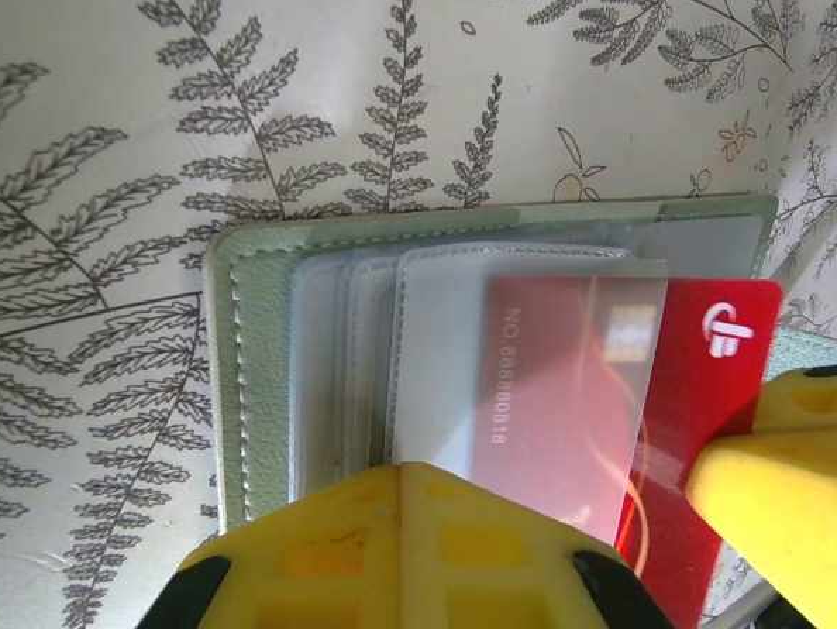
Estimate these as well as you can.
The forward distance from the fingertips along the gripper's pointing direction to the sage-green card holder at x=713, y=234 is 6.5cm.
The forward distance from the fingertips along the gripper's pointing direction to the red credit card at x=716, y=333 is 2.0cm.
The side of the gripper that the sage-green card holder is on is the right.
In the left-right direction, the red credit card at x=716, y=333 is displaced from the claw by 6.0cm right.
